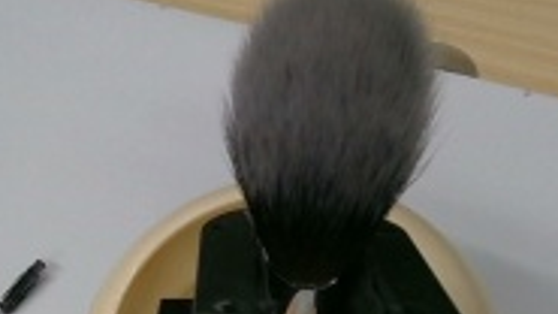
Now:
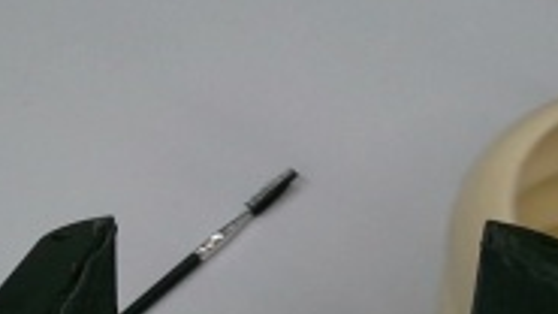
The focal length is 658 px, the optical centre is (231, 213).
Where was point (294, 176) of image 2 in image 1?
[41, 267]
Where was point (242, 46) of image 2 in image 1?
[1, 128]
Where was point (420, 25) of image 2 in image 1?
[170, 84]
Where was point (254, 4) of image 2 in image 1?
[14, 80]
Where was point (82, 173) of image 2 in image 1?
out of view
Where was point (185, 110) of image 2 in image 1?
out of view
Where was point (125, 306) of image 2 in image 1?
out of view
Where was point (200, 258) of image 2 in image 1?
out of view
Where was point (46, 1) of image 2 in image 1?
out of view
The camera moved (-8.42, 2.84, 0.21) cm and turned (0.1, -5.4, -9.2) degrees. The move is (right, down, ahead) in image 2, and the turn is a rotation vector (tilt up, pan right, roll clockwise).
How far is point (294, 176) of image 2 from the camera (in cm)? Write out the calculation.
Same point in image 1: (41, 267)
Lens distortion: small
Without the rotation = (41, 267) rotated by (-0.1, 5.4, 9.2) degrees = (100, 241)
Disparity in x = 100 - 294 = -194 px
Pixels from centre = 100 - 231 = -131 px
Depth = (focal length × move right - pixels from centre × move ahead) / disparity = (658 × (-8.42) - (-131) × 0.21) / (-194) = (-5540.36 - (-27.51)) / (-194) = -5512.85 / (-194) = 28.4 cm
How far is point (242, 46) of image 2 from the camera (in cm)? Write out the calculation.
Same point in image 1: (1, 128)
Lens distortion: small
Without the rotation = (1, 128) rotated by (-0.1, 5.4, 9.2) degrees = (84, 102)
Disparity in x = 84 - 242 = -158 px
Pixels from centre = 84 - 231 = -147 px
Depth = (focal length × move right - pixels from centre × move ahead) / disparity = (658 × (-8.42) - (-147) × 0.21) / (-158) = (-5540.36 - (-30.87)) / (-158) = -5509.49 / (-158) = 34.9 cm
